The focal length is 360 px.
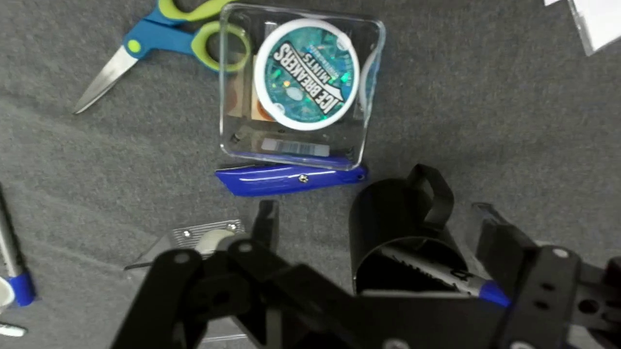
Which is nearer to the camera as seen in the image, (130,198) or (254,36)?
(254,36)

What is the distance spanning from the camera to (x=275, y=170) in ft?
1.089

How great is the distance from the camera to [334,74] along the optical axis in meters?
0.261

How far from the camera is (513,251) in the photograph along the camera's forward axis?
128mm

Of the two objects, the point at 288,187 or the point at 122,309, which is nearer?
the point at 288,187

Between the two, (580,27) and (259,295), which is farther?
(580,27)

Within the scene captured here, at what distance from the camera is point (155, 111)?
12.80 inches

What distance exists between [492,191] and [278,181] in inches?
8.13

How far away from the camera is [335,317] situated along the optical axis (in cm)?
7.8

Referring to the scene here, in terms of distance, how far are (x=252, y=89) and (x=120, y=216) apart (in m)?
0.214

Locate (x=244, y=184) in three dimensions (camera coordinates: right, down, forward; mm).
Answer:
(-63, 8, 342)

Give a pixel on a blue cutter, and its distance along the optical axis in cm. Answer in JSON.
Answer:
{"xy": [291, 180], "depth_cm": 33.4}

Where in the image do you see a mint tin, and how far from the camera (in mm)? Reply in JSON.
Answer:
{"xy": [305, 74], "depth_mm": 258}

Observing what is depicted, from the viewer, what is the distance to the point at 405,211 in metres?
0.285

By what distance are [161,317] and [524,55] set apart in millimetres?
319

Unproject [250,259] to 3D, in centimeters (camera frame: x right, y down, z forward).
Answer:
(-1.8, 2.6, 10.9)

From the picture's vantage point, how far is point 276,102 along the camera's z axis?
257 millimetres

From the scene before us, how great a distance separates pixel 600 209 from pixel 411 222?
0.220 m

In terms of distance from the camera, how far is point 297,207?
1.194 ft
